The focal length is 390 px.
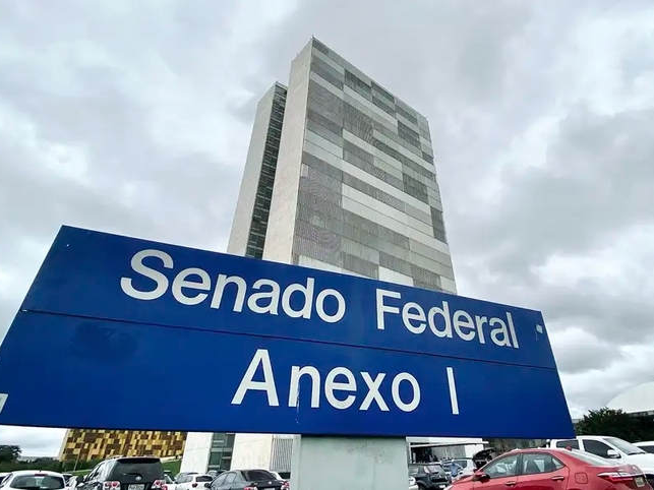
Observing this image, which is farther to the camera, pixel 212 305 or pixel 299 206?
pixel 299 206

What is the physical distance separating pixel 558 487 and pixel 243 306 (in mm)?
4873

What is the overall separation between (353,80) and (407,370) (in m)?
40.4

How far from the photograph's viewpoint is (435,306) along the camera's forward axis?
3.18 metres

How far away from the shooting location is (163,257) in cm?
260

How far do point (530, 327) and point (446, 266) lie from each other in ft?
107

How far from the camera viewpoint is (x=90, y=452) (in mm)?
77589

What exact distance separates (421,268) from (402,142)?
1454cm

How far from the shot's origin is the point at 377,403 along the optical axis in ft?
8.46

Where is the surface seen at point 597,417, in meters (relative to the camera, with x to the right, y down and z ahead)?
(25.83, 16.43, 36.79)

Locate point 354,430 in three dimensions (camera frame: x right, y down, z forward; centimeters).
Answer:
(18, 118, 245)

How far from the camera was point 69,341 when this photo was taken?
2.17 meters

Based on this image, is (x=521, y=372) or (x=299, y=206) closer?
(x=521, y=372)

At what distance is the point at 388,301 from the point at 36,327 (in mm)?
2284

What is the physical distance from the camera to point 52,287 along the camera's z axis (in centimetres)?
230

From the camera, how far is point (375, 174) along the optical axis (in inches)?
1350

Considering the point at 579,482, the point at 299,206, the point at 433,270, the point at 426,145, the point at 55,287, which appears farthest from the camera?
the point at 426,145

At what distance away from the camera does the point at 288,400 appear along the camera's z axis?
2.37m

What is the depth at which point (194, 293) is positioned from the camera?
254 cm

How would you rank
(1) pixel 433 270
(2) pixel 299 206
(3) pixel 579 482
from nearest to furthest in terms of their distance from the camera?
(3) pixel 579 482 < (2) pixel 299 206 < (1) pixel 433 270

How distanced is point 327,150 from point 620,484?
29410 millimetres

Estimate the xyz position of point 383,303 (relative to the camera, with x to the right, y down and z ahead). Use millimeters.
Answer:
(445, 455, 3007)

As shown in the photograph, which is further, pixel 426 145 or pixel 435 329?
pixel 426 145
